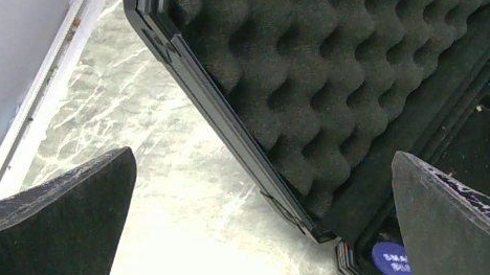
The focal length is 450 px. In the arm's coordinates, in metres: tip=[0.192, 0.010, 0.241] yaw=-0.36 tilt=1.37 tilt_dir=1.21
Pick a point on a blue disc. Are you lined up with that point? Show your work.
Blue disc: at (387, 253)
Spot straight below the gripper: (261, 267)
Gap right in the picture ≈ 0.092 m
Gap up in the picture ≈ 0.007 m
Picture right, in the arm's axes = (cos(yaw), sin(yaw)) = (cos(-0.36), sin(-0.36)) = (0.936, -0.352)
Picture up, in the arm's axes = (-sin(yaw), cos(yaw)) = (0.352, 0.936)
Move = gap right × picture right + gap up × picture up = 0.092 × (0.936, -0.352) + 0.007 × (0.352, 0.936) = (0.089, -0.026) m
Target = tip + move = (0.192, 0.010) + (0.089, -0.026) = (0.281, -0.016) m
Distance to move = √(0.089² + (-0.026)²) = 0.093 m
Lined up (within 0.02 m)? 0.093 ≥ 0.02, so no
